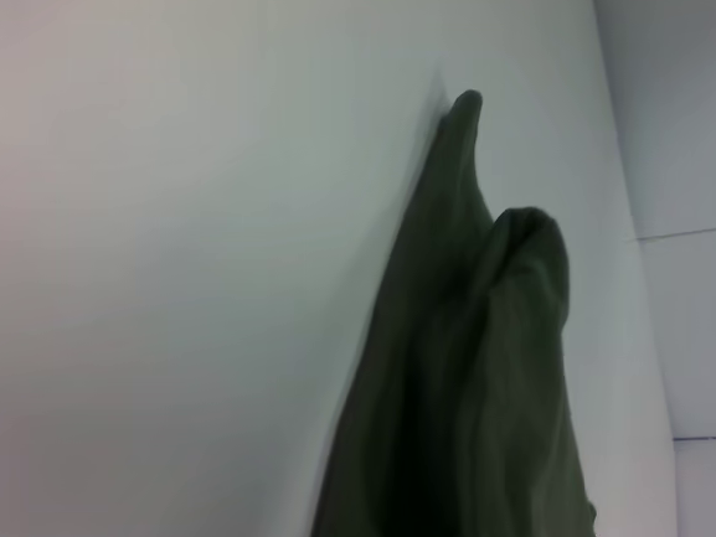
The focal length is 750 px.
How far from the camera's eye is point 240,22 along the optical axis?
166 mm

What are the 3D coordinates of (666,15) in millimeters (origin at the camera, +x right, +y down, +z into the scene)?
(332, -273, 836)

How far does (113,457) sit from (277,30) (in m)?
0.110

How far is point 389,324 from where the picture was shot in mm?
208

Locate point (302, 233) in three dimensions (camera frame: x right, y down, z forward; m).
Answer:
(-0.013, -0.008, 0.179)

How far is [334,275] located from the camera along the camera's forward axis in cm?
19.1

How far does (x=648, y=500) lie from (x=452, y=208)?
644mm

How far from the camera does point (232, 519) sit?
14.0cm

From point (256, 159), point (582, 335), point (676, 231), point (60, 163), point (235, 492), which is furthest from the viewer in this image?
point (676, 231)

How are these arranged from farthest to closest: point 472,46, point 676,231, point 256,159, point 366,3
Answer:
point 676,231 → point 472,46 → point 366,3 → point 256,159

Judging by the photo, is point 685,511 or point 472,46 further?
point 685,511

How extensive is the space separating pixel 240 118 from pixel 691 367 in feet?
3.520

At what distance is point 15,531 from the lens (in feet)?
0.318

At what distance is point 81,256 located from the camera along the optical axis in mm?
114

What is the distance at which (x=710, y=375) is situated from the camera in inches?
43.11

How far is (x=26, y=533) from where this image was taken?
99 millimetres

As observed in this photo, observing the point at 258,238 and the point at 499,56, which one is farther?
the point at 499,56

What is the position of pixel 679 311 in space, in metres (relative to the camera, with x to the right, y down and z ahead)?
(0.435, 0.059, 1.045)

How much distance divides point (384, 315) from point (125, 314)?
9.9 centimetres

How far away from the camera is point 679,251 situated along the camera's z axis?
99.0 centimetres

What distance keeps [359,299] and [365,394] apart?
28mm

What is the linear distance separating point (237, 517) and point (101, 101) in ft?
0.258

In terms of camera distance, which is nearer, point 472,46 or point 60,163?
point 60,163
